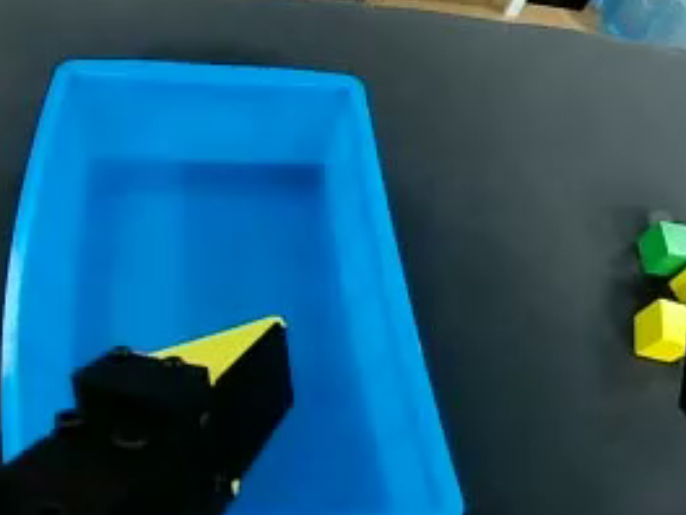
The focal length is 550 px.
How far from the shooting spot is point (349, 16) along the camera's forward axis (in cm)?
41.3

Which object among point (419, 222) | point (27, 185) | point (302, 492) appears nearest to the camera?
point (27, 185)

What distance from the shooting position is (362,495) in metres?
0.254

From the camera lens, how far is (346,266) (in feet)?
0.961

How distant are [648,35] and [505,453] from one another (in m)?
1.825

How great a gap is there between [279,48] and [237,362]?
1.082 ft

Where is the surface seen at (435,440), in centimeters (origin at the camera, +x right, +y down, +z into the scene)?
(3.2, 7.2, 20.2)

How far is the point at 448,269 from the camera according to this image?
0.324 meters

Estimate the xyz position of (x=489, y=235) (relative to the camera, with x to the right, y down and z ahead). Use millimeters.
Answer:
(93, -13, 342)

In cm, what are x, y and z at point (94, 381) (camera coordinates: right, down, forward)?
(-4.1, 2.2, 8.2)

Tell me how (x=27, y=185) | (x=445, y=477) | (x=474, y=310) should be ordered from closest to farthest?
1. (x=445, y=477)
2. (x=27, y=185)
3. (x=474, y=310)

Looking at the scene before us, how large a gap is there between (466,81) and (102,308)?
313mm

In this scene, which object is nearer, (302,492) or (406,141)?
(302,492)

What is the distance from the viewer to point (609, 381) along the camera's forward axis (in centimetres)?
30.5

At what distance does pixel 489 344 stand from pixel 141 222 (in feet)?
0.681

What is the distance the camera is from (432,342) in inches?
11.82

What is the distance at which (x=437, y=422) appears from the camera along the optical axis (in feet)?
0.676

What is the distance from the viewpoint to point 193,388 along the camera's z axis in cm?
8.5

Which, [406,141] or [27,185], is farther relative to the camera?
[406,141]

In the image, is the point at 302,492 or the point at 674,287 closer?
the point at 302,492

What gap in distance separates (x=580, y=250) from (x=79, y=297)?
0.315 meters

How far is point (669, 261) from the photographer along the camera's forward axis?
33.4cm

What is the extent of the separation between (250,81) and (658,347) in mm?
290
